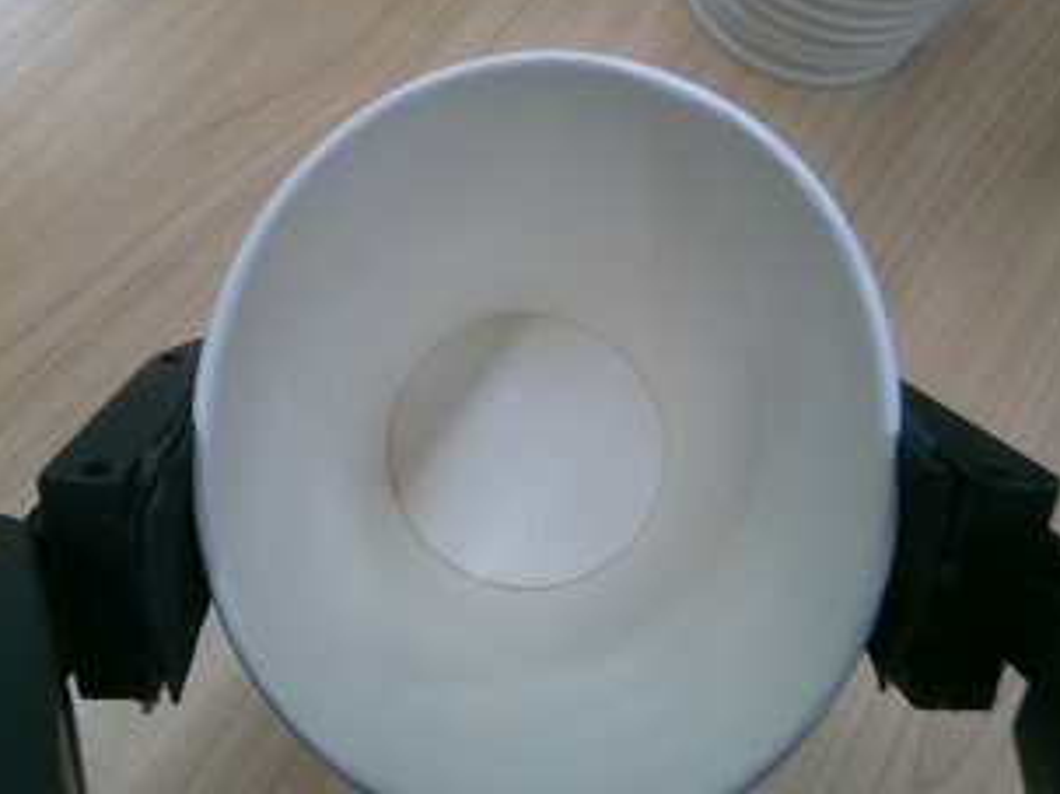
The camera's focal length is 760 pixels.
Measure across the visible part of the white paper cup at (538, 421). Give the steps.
Real size ~ 7.2 cm
Edges: (197, 421), (897, 421)
Apparent size = 897 - 197 = 700 px
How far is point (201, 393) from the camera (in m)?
0.08
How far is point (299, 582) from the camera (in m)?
0.09
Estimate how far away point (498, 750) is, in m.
0.08
